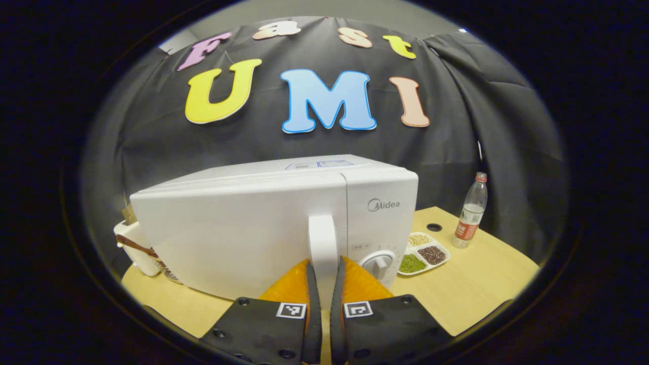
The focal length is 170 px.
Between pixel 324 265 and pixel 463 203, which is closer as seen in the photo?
pixel 324 265

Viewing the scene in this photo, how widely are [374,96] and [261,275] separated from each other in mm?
729

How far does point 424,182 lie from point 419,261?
0.45m

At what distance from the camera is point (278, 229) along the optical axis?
0.467 feet

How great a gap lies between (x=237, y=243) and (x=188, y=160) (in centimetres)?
54.9

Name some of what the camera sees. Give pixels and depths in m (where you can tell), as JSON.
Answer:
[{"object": "table", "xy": [481, 274]}, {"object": "toaster", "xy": [140, 259]}, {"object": "door handle", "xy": [323, 238], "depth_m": 0.119}, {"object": "plastic bottle", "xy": [471, 215]}, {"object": "microwave", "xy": [243, 228], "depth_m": 0.139}]

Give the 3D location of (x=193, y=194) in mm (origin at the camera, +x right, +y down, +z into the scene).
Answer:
(-133, 10, 125)

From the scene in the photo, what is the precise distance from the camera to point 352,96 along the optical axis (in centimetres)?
53.4

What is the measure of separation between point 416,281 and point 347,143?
535 mm

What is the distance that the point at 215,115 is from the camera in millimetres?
442

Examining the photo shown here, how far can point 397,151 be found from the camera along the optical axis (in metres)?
0.61

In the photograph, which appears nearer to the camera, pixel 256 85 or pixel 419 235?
pixel 419 235

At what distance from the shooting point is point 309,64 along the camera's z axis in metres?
0.47

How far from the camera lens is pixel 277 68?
45.9 cm

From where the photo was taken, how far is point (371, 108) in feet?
1.85

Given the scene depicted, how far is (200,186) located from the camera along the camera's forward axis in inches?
5.48

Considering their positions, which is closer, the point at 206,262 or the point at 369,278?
the point at 369,278

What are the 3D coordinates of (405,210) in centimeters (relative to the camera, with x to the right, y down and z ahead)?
(8.4, 2.9, 15.3)
